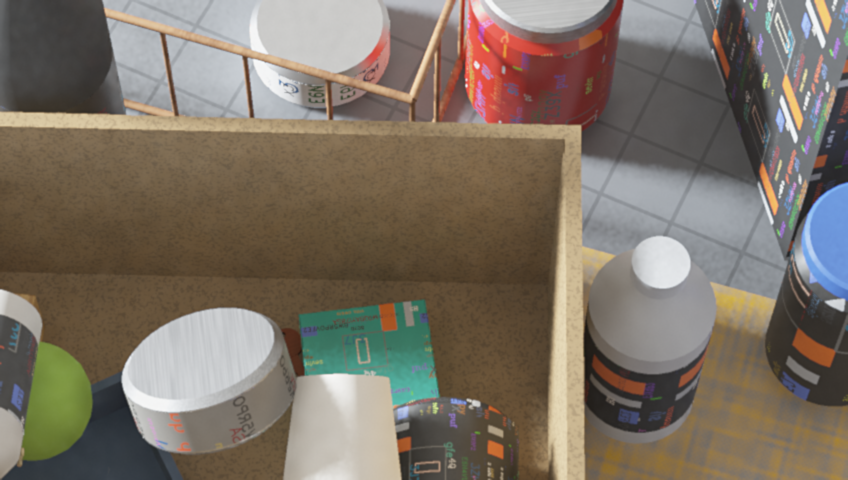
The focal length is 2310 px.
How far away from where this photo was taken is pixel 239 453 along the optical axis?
1305 mm

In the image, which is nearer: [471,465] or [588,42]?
[471,465]

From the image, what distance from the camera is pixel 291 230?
1.306 metres

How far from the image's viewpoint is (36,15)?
1.185 metres

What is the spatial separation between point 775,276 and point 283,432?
305 mm

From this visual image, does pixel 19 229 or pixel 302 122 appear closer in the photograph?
pixel 302 122

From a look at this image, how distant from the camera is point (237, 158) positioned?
4.055ft

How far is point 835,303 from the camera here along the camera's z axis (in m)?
1.217

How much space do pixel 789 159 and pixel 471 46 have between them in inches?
7.82

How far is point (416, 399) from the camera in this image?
4.225ft

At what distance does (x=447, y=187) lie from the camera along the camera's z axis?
1.258 m

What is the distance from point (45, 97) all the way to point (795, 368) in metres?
0.441

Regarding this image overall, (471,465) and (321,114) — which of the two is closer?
(471,465)

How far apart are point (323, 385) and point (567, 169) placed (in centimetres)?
17.0

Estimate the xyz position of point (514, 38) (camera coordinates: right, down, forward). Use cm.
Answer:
(5.2, -11.5, 131.7)

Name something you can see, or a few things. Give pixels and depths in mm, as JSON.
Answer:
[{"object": "can", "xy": [209, 381], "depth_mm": 1155}]

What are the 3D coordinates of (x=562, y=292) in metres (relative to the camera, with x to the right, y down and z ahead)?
(0.072, 0.027, 1.199)

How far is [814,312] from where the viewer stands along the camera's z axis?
1.236m
